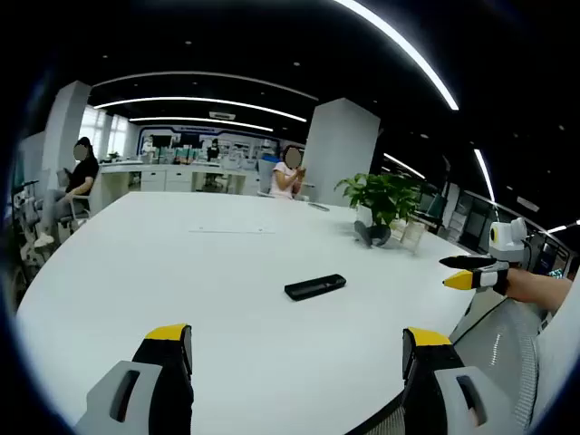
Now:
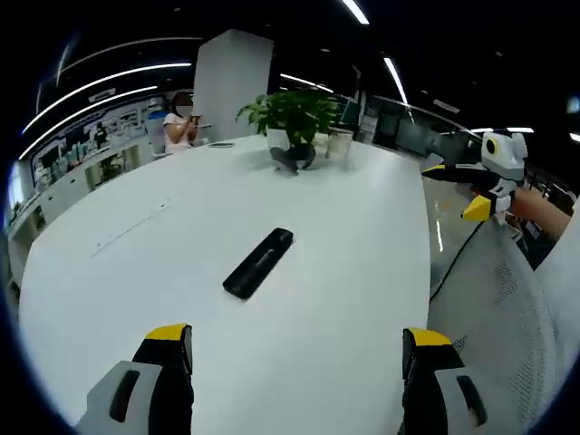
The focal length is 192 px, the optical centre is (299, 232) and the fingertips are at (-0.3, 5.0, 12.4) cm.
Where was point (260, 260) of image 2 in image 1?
[316, 286]
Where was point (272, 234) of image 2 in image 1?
[331, 276]
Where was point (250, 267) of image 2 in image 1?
[307, 286]
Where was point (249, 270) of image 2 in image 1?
[306, 287]
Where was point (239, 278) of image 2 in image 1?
[298, 289]
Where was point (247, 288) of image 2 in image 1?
[301, 296]
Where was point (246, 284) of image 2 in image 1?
[302, 294]
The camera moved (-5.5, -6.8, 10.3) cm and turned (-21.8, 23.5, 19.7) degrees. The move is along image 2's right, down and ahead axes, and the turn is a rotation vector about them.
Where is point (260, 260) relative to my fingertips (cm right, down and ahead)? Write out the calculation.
In image 1: (316, 286)
Lens distortion: small
With the camera's turn undone = (316, 286) rotated by (21.8, -23.5, -19.7) degrees = (241, 218)
Shift in y = 218 - 260 = -42 px
Pixels from centre = 218 - 232 = -14 px
Depth = (focal length * move down - pixels from centre * move ahead) / shift = (192 * (-6.8) - (-14) * 10.3) / (-42) = (-1305.6 - (-144.2)) / (-42) = -1161.4 / (-42) = 27.7 cm
Right of the camera ~ -5.8 cm
Down from the camera ~ 4.2 cm
Offset = (right, down, depth) - fingertips = (-5.8, 4.2, 27.7) - (-0.3, 5.0, 12.4) = (-5.5, -0.8, 15.3) cm
Between the fingers? no
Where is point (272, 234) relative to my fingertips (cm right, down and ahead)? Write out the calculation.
In image 1: (331, 276)
Lens distortion: small
With the camera's turn undone = (331, 276) rotated by (21.8, -23.5, -19.7) degrees = (252, 203)
Shift in y = 203 - 234 = -31 px
Pixels from centre = 203 - 232 = -29 px
Depth = (focal length * move down - pixels from centre * move ahead) / shift = (192 * (-6.8) - (-29) * 10.3) / (-31) = (-1305.6 - (-298.7)) / (-31) = -1006.9 / (-31) = 32.5 cm
Right of the camera = (x - centre x) * depth / focal length = (272 - 299) * 32.5 / 192 = -4.6 cm
Down from the camera = (y - centre y) * depth / focal length = (234 - 232) * 32.5 / 192 = 0.3 cm
Offset = (right, down, depth) - fingertips = (-4.6, 0.3, 32.5) - (-0.3, 5.0, 12.4) = (-4.3, -4.7, 20.1) cm
Between the fingers? no
